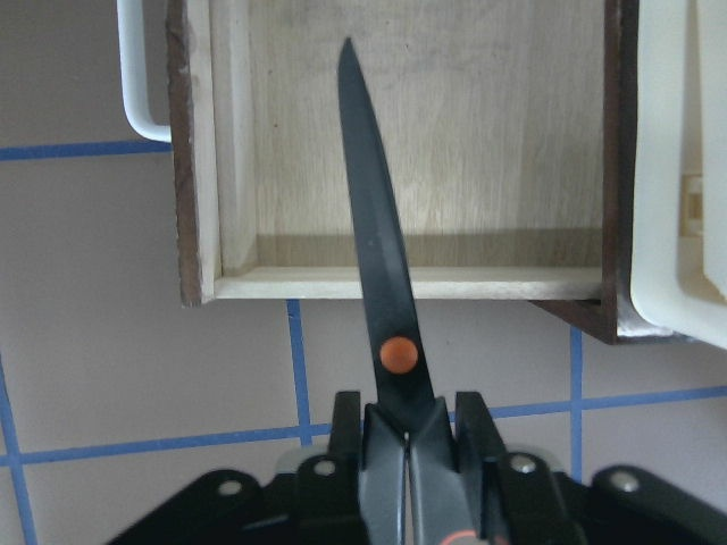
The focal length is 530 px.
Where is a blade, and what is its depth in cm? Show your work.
Pixel: (404, 394)
Endpoints: (339, 57), (412, 430)
Apparent size = sqrt((412 - 339)^2 + (430 - 57)^2) = 380 px
True size ≈ 9.9 cm
Depth = focal length * true size / apparent size = 530 * 9.9 / 380 = 13.8 cm
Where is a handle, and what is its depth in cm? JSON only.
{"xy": [132, 50], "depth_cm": 25.5}
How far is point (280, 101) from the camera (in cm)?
28.7
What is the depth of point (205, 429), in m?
0.432
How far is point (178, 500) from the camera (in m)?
0.103
